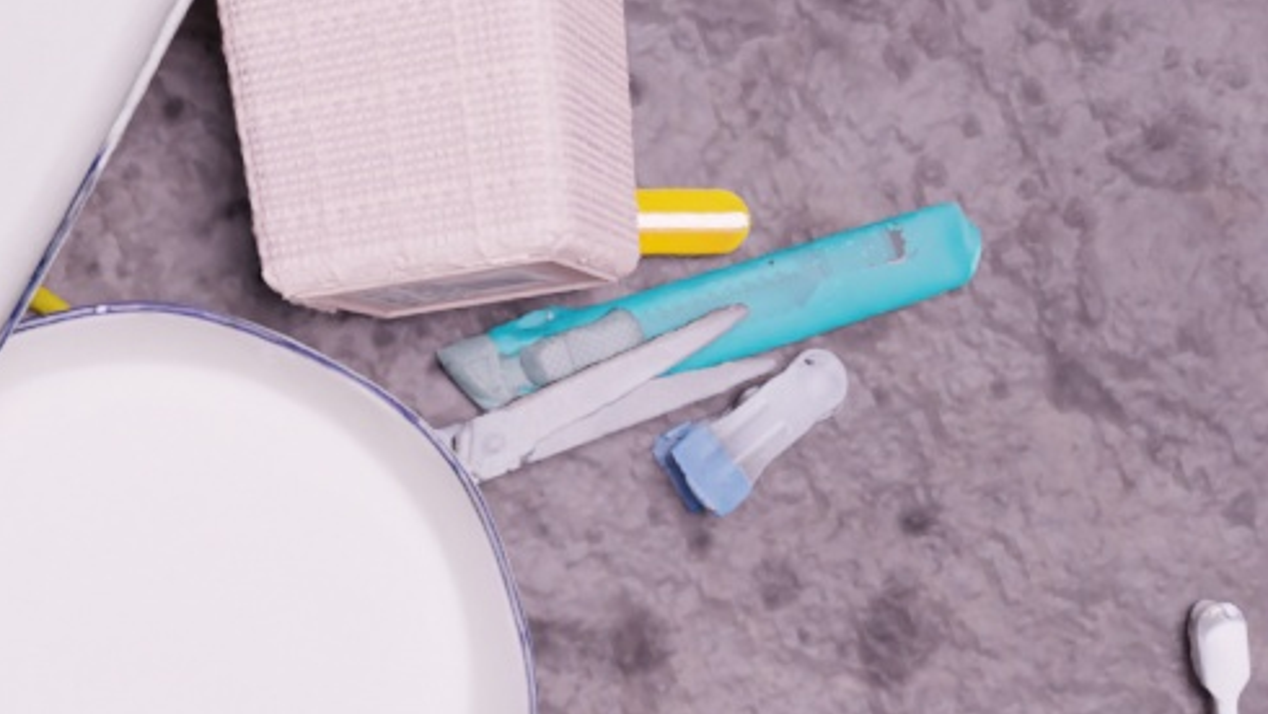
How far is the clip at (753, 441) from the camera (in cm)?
64.3
